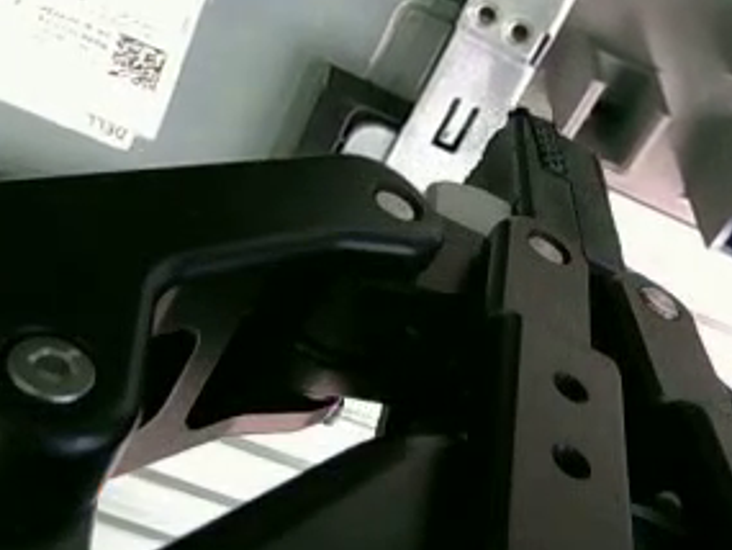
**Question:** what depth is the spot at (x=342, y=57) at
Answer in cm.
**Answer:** Maybe 20 cm.

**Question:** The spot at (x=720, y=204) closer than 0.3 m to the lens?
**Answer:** no

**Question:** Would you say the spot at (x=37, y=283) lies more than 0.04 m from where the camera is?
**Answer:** yes

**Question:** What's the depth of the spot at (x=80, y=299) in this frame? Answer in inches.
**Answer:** Roughly 3 in from the viewpoint.

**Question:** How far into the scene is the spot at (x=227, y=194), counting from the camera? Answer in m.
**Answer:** Estimated at 0.11 m.

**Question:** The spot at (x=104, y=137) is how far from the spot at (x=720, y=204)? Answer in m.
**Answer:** Around 0.23 m, point to point.

